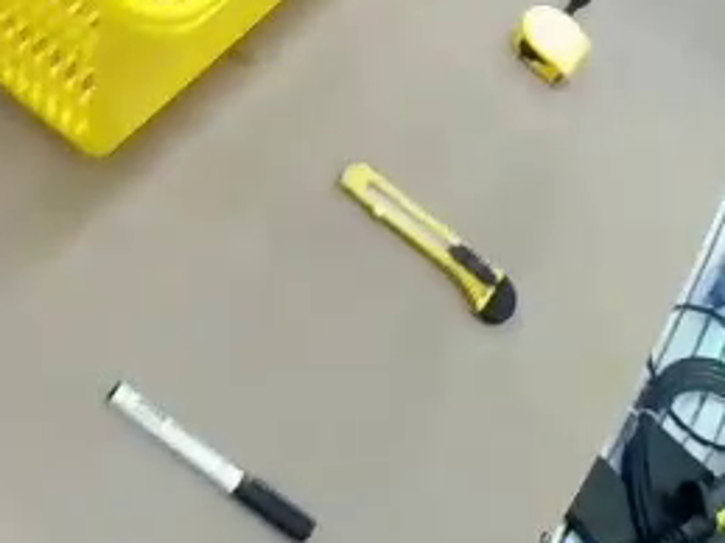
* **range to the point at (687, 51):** 35.2 inches.
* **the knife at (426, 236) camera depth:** 26.5 inches.
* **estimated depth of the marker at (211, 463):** 21.7 inches.
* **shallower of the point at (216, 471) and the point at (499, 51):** The point at (216, 471).
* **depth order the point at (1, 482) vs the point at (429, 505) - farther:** The point at (429, 505).
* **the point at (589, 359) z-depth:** 27.3 inches.
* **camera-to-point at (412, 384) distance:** 24.7 inches.
